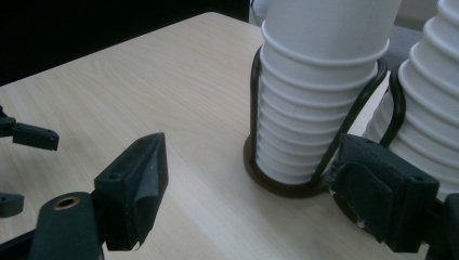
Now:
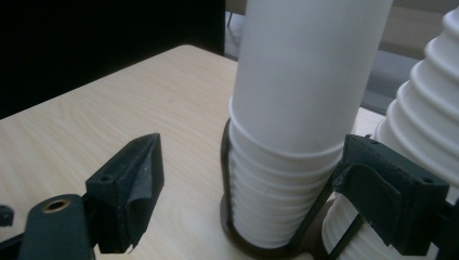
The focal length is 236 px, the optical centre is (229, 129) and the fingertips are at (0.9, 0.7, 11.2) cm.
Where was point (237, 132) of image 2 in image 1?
[269, 50]
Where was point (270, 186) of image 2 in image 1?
[298, 105]
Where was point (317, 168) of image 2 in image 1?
[347, 81]
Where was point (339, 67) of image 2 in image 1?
out of view
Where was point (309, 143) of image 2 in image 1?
[340, 48]
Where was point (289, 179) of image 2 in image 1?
[318, 93]
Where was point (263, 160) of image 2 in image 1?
[293, 75]
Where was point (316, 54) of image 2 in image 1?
out of view
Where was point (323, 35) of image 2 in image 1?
out of view
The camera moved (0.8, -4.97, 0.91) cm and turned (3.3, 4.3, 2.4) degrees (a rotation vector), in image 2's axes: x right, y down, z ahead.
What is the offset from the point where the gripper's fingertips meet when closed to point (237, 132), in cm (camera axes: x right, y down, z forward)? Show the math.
Match in image 1: (269, 50)
Lens distortion: small
With the camera's turn undone = (269, 50) rotated by (-3.3, -4.3, -2.4) degrees = (247, 64)
Disparity in y = 64 - 132 = -68 px
Pixels from centre = 64 - 129 = -65 px
Depth = (focal length * move down - pixels from centre * move ahead) / disparity = (236 * (-4.97) - (-65) * 0.91) / (-68) = (-1172.92 - (-59.15)) / (-68) = -1113.77 / (-68) = 16.4 cm
Right of the camera = (x - centre x) * depth / focal length = (237 - 229) * 16.4 / 236 = 0.6 cm
Down from the camera = (y - centre y) * depth / focal length = (132 - 129) * 16.4 / 236 = 0.2 cm
From the fingertips = (right, down, depth) - fingertips = (0.6, 0.2, 16.4) - (0.9, 0.7, 11.2) = (-0.3, -0.5, 5.2) cm
Between the fingers? no
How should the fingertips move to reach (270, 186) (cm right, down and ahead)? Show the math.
Match in image 1: (298, 105)
Lens distortion: small
With the camera's turn undone = (298, 105) rotated by (-3.3, -4.3, -2.4) degrees = (278, 117)
Disparity in y = 117 - 186 = -69 px
Pixels from centre = 117 - 129 = -12 px
Depth = (focal length * move down - pixels from centre * move ahead) / disparity = (236 * (-4.97) - (-12) * 0.91) / (-69) = (-1172.92 - (-10.92)) / (-69) = -1162 / (-69) = 16.8 cm
Right of the camera = (x - centre x) * depth / focal length = (270 - 229) * 16.8 / 236 = 2.9 cm
Down from the camera = (y - centre y) * depth / focal length = (186 - 129) * 16.8 / 236 = 4.1 cm
From the fingertips = (right, down, depth) - fingertips = (2.9, 4.1, 16.8) - (0.9, 0.7, 11.2) = (2.0, 3.4, 5.6) cm
Between the fingers? no
